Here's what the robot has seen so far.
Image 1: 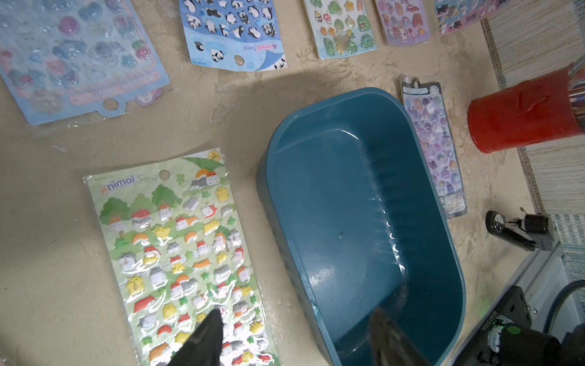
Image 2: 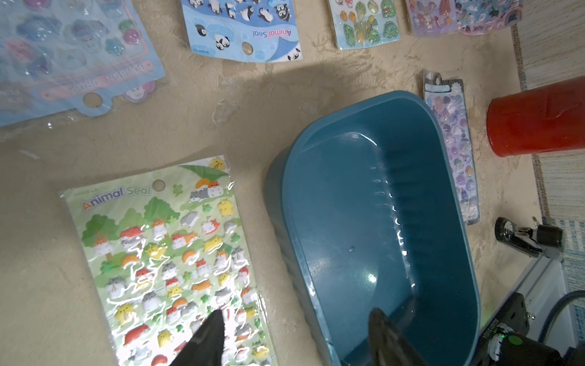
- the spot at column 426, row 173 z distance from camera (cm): 23.2
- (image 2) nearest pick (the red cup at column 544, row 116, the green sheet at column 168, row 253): green sheet
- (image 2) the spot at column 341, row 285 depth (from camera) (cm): 23.3
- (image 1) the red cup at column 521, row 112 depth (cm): 32.8
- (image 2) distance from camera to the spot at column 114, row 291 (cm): 15.8
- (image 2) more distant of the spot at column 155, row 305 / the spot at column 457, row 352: spot at column 457, row 352
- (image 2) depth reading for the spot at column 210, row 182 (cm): 18.4
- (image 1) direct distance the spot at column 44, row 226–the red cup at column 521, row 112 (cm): 53.2
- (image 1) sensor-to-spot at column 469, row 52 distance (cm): 40.9
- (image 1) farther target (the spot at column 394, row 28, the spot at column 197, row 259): spot at column 394, row 28
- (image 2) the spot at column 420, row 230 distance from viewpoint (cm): 25.5
